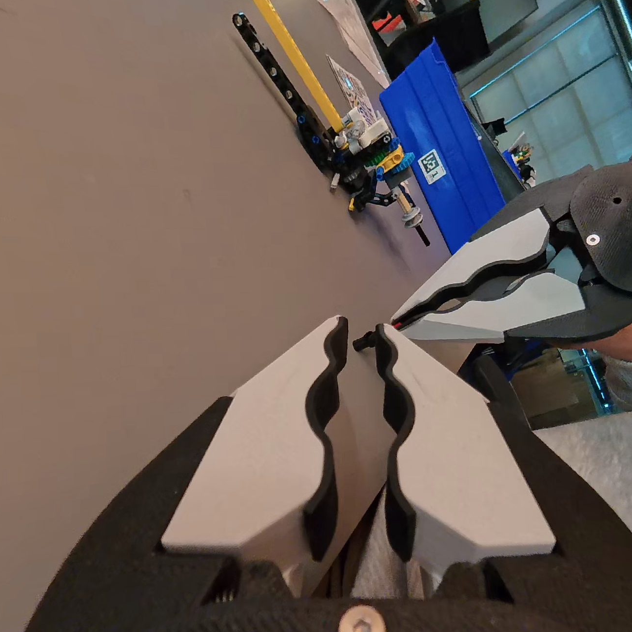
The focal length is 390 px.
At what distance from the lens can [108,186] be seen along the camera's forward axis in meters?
0.161

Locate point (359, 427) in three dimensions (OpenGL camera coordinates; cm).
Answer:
(2.6, -6.5, -21.6)

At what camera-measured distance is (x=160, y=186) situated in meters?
0.182

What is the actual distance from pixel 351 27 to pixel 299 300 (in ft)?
2.061

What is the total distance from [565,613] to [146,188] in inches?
7.30

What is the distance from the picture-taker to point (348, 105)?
477 mm

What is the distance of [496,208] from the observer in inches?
22.46

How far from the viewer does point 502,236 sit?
0.699 ft

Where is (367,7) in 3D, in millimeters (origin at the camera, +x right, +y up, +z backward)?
(342, 1765, -2508)

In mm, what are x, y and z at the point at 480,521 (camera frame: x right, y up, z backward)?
(28, -36, -60)

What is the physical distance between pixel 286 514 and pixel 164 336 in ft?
0.322

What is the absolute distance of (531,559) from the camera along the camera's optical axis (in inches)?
2.12

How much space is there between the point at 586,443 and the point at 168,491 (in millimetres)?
291

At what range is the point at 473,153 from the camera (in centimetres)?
57.4

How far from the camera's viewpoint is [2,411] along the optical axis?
0.340 ft

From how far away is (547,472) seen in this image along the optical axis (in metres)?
0.068
